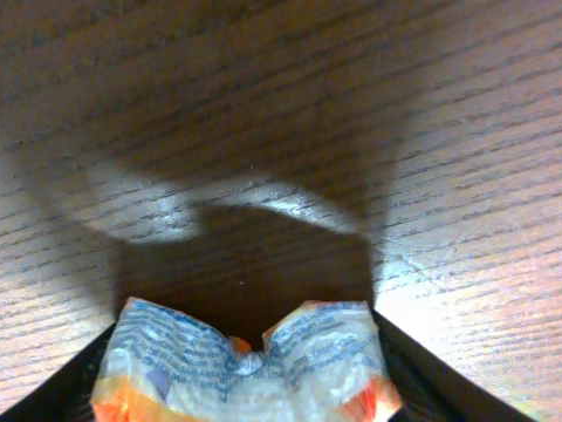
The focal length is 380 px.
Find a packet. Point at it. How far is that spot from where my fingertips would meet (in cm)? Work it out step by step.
Where the fingertips would meet: at (235, 349), depth ~ 9.5 cm
Packet: at (184, 374), depth ~ 7.4 cm
Forward = object depth - fingertip depth = 7.4 - 9.5 = -2.1 cm
Right of the fingertips ~ -1.0 cm
Down from the fingertips ~ -0.2 cm
Total distance = sqrt(forward**2 + right**2 + down**2) = sqrt((-2.1)**2 + (-1.0)**2 + (-0.2)**2) = 2.3 cm
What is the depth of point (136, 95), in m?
0.060
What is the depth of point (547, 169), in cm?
7.0
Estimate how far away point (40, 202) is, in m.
0.072
